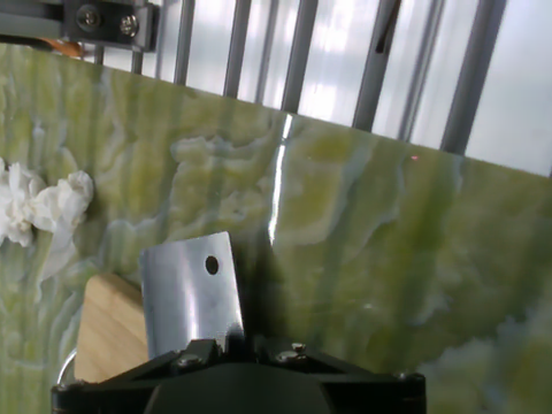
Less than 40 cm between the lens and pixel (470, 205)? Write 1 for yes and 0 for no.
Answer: 1
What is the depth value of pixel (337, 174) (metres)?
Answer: 0.255 m
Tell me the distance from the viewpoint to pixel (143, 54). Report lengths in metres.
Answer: 0.326 m
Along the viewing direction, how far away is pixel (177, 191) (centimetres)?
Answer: 31.9 cm
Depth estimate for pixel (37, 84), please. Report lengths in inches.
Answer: 15.5 in
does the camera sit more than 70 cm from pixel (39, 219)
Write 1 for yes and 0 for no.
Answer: 0
